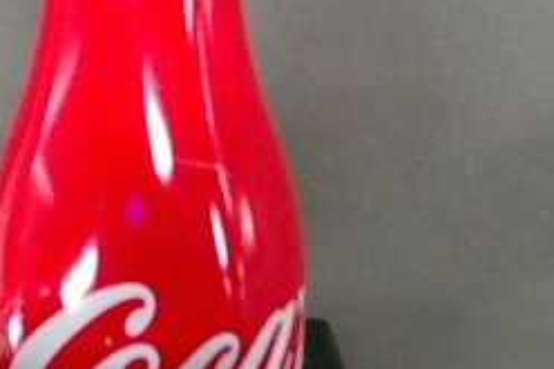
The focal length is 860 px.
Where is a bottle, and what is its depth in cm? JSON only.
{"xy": [141, 244], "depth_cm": 10.8}
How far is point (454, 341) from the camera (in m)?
0.207
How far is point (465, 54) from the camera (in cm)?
19.5
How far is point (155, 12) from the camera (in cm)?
10.8
